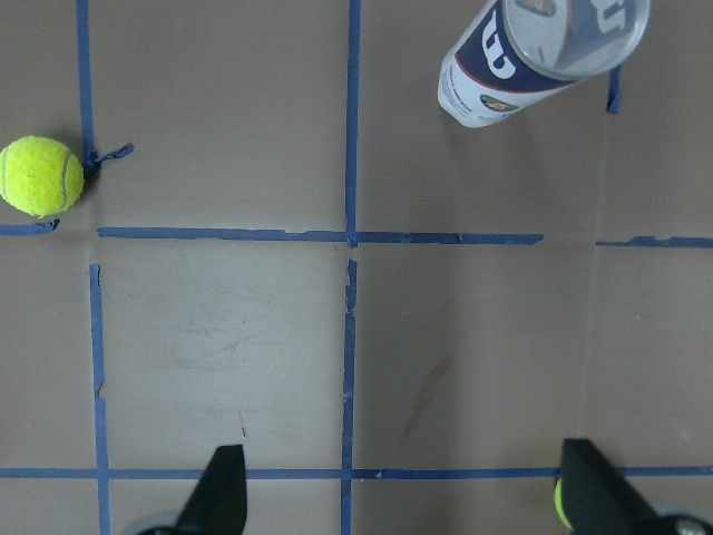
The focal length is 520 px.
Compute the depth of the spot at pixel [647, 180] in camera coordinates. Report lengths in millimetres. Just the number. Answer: 498
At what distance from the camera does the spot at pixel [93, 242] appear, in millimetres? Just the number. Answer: 482
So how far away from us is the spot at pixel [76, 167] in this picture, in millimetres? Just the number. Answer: 443
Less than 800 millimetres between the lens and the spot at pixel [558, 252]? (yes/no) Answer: yes
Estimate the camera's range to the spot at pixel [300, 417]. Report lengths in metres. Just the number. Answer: 0.514
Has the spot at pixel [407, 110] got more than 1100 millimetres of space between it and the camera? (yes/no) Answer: no
